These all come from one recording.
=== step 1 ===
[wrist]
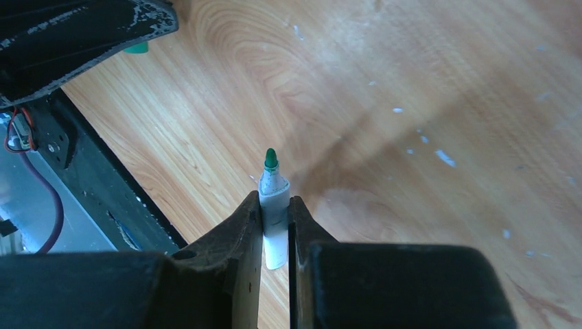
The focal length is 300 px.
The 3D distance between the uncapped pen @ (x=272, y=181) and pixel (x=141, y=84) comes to 13.5 cm.
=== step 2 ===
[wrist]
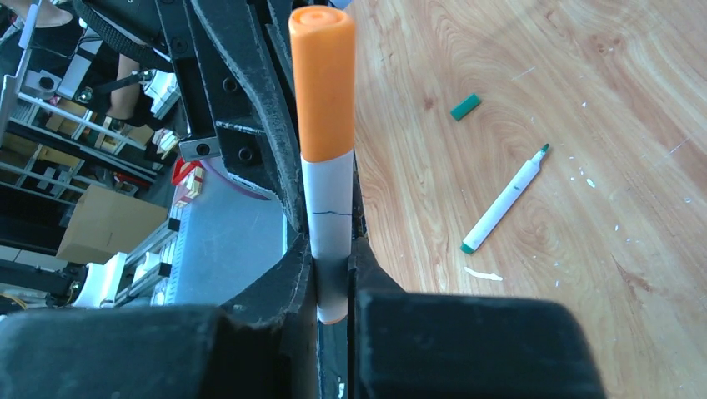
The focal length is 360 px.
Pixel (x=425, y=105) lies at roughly 41.5 cm from the camera.
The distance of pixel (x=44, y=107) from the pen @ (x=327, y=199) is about 477.2 cm.
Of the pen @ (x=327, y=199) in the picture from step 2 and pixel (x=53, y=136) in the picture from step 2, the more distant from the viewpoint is pixel (x=53, y=136) in the picture from step 2.
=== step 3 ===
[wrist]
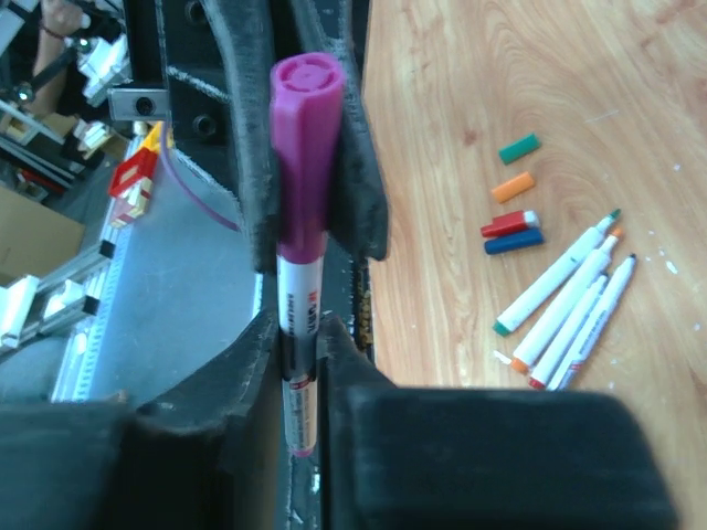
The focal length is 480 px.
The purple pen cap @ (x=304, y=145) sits 8.0 cm from the camera.
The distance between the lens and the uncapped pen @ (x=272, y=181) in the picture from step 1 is 11.6 cm.
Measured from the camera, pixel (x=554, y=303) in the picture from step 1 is 11.6 cm away.
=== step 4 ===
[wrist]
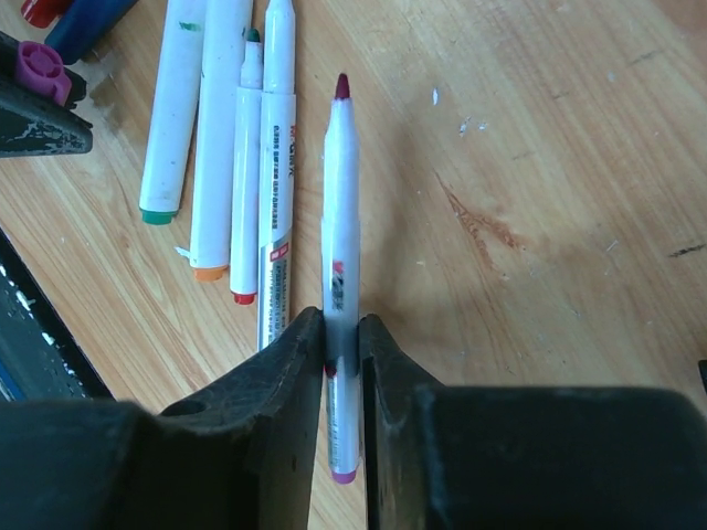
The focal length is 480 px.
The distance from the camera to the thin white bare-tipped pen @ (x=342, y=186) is 12.1 cm.
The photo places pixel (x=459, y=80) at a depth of 11.7 cm.
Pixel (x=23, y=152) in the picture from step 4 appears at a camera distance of 15.8 cm.
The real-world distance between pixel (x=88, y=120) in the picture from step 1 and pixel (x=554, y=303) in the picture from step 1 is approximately 32.8 cm.
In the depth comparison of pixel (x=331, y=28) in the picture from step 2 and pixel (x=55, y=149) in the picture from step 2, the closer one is pixel (x=331, y=28) in the picture from step 2.
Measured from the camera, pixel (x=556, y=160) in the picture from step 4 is 11.3 cm away.
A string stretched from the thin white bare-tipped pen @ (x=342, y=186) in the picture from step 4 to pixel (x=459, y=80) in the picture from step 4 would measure 3.9 cm.
